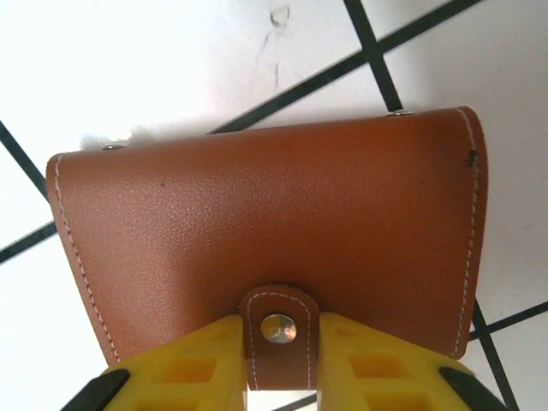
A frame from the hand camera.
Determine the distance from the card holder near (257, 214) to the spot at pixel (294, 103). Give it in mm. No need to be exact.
33
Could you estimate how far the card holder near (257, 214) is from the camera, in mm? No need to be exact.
82
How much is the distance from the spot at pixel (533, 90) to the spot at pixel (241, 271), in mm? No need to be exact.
92
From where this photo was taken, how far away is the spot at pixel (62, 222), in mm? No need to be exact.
85
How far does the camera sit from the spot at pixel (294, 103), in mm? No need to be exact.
92
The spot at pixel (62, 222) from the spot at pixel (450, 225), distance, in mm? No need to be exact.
97
